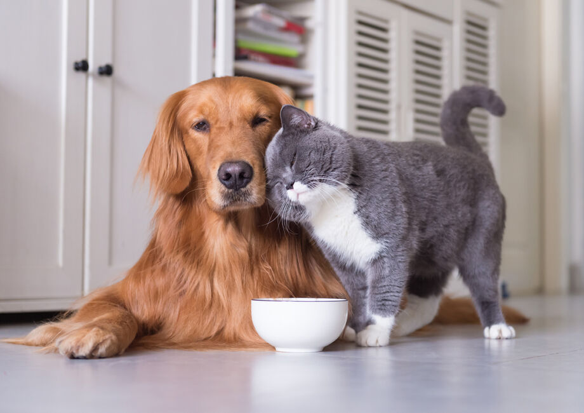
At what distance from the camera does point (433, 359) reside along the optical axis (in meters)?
1.39

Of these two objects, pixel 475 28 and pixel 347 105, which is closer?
pixel 347 105

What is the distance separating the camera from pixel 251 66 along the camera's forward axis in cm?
297

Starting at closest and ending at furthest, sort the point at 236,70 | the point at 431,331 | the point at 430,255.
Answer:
the point at 430,255, the point at 431,331, the point at 236,70

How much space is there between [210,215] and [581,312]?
1962mm

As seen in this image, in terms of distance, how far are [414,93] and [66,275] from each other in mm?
2173

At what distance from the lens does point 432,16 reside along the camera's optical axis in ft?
12.5

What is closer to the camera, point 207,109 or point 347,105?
point 207,109

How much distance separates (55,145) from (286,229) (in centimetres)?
117

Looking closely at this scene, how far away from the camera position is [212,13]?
9.34 ft

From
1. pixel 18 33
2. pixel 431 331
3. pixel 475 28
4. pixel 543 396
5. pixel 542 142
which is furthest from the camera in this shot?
pixel 542 142

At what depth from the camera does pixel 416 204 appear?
5.10ft

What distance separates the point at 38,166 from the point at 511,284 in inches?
132

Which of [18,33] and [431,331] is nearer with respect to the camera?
[431,331]

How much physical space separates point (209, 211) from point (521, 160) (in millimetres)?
3629

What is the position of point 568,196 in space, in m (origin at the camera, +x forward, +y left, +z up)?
(4.88, -2.07, 0.08)

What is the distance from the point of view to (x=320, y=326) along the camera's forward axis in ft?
4.62

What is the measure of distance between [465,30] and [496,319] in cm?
274

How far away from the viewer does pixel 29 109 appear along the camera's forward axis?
233 cm

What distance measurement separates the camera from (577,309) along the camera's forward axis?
10.0 feet

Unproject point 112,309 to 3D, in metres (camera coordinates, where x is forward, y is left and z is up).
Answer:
(1.54, 0.42, -0.24)

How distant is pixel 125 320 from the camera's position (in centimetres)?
150

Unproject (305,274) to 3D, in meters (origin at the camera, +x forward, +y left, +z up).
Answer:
(1.67, -0.03, -0.18)
